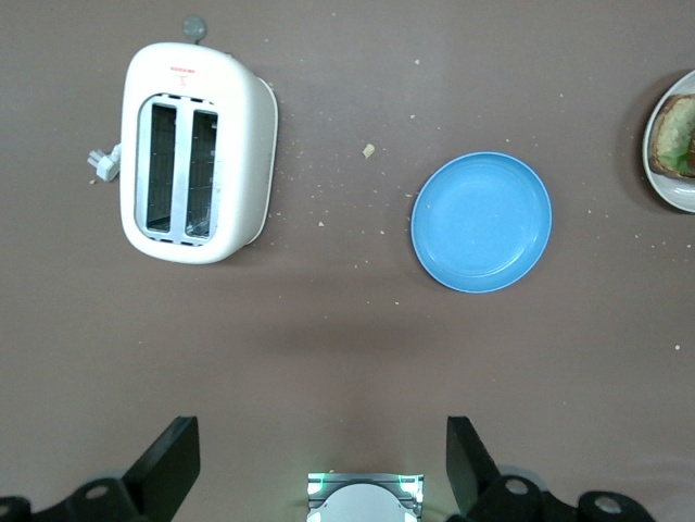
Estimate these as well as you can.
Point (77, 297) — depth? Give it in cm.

62.6 cm

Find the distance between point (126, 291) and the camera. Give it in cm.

62.5 cm

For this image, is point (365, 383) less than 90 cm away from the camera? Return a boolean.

True

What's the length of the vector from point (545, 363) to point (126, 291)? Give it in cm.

65.6 cm

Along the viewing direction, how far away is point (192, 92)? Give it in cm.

41.1 cm

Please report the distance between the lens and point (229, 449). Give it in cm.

69.3 cm

